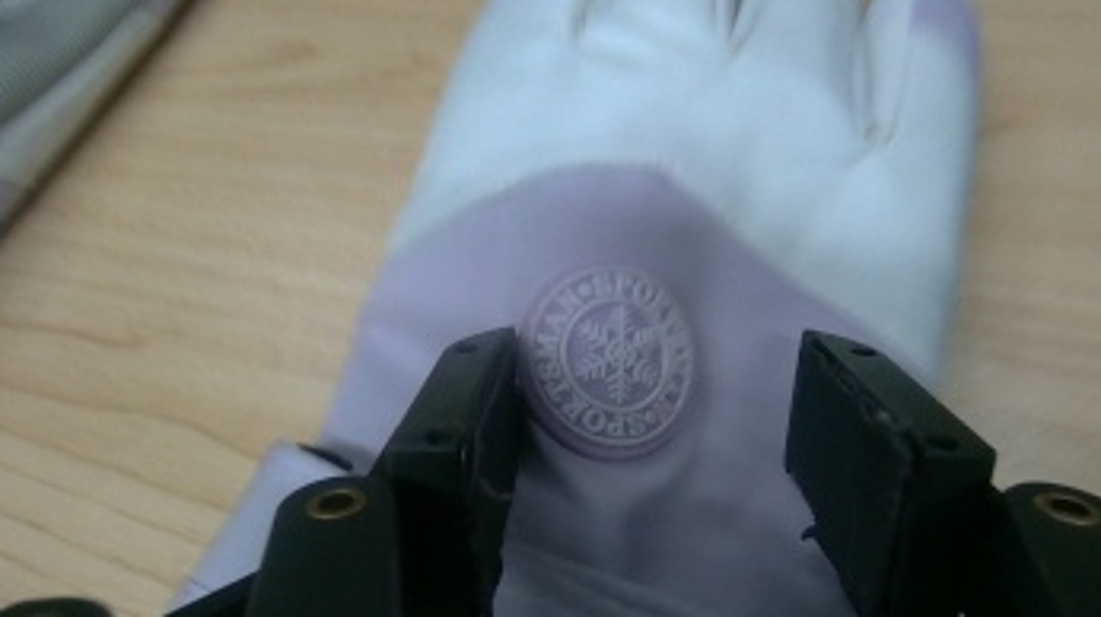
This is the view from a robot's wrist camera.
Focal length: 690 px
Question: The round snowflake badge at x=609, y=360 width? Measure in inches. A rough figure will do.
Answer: 1

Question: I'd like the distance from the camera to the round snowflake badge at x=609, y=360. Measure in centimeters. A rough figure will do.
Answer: 9

